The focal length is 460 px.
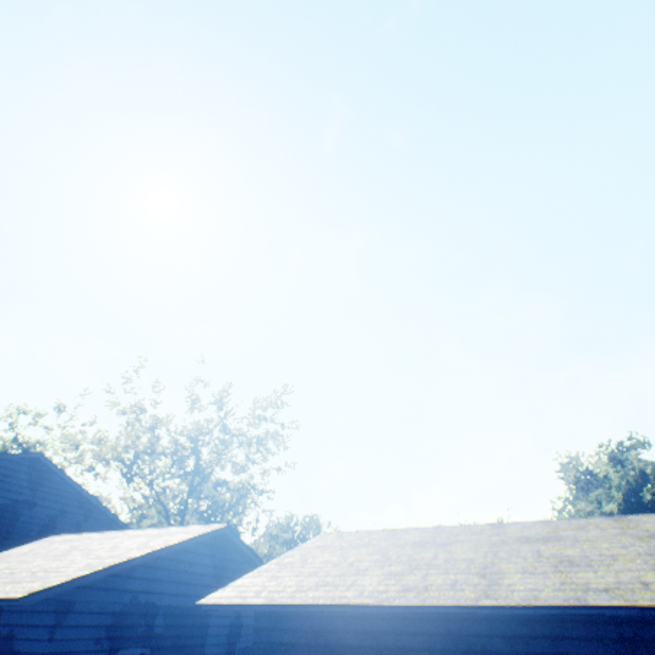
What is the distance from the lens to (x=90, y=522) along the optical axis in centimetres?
2140

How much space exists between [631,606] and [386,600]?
3699 mm

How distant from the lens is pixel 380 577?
31.2 ft

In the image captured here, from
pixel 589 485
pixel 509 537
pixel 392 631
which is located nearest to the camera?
pixel 392 631

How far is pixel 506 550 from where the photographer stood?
34.4 ft

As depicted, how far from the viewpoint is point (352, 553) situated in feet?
39.3

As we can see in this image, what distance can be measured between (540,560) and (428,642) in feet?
9.31

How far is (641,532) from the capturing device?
10.6 m

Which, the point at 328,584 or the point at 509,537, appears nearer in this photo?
the point at 328,584

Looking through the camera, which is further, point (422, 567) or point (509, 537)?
point (509, 537)

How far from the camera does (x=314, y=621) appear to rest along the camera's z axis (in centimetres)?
945

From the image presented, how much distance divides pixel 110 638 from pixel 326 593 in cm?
545

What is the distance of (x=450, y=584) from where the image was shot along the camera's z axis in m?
8.54

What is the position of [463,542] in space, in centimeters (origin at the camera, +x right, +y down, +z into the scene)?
(341, 550, 1166)

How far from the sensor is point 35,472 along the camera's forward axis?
19485mm

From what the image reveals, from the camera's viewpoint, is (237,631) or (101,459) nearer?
(237,631)

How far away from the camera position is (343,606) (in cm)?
825

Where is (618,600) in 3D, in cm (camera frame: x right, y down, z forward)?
(433, 411, 694)

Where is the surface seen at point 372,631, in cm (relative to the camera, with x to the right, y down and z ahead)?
(87, 602, 896)

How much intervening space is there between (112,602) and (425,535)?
8246 mm

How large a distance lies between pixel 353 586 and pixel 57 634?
616 cm

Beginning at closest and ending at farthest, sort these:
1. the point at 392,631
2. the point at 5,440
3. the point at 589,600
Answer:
the point at 589,600 < the point at 392,631 < the point at 5,440

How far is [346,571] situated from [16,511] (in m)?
15.7
